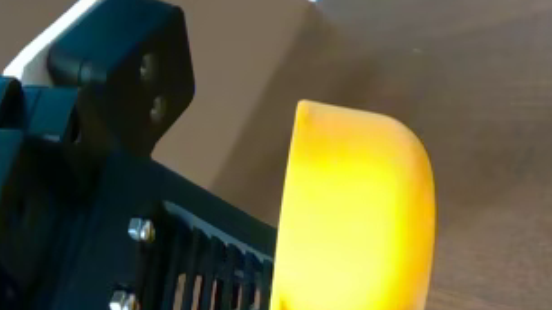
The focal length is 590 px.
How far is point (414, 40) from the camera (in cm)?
62.1
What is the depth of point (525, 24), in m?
0.479
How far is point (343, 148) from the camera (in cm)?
11.0
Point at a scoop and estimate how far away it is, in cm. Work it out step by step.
Position in the image: (358, 211)
Opposite edges: (274, 261), (428, 280)
Size in pixels = √((428 - 274)² + (280 - 261)²) = 155 px
Actual size ≈ 2.9 cm
Distance from the camera = focal length · actual size / size in pixels = 590 · 2.9 / 155 = 11.0 cm
